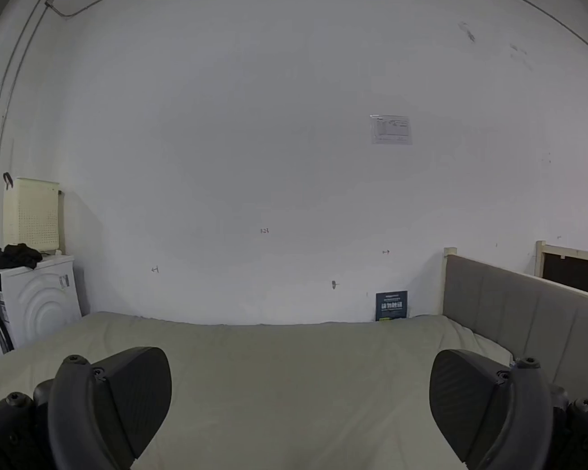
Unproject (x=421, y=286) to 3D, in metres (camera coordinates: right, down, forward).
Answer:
(0.682, 0.280, 1.238)

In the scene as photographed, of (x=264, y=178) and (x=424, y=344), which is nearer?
(x=424, y=344)

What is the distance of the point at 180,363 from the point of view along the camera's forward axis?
801 millimetres

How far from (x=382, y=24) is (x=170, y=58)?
52.03 inches

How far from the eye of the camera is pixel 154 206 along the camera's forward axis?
1.275 meters

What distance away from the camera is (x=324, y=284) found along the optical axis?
4.132 feet

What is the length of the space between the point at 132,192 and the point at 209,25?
3.743 feet

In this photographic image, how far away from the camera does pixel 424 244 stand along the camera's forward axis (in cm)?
122.5

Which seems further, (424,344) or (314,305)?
(314,305)

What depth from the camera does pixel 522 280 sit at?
0.603 m

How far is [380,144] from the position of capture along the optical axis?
3.947 ft

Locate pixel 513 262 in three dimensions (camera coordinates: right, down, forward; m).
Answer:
(1.374, 0.173, 1.198)

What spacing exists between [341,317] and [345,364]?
0.466 m

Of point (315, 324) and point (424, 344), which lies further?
point (315, 324)

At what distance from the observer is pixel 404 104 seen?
3.861 feet

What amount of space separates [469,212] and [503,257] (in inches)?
15.61

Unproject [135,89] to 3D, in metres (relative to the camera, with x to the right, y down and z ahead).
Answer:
(-1.007, -0.918, 1.239)

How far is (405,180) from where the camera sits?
1.210 m

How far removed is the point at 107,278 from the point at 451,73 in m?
2.470

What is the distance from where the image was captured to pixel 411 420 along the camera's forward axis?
48.5cm

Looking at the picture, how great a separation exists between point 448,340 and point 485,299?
218mm
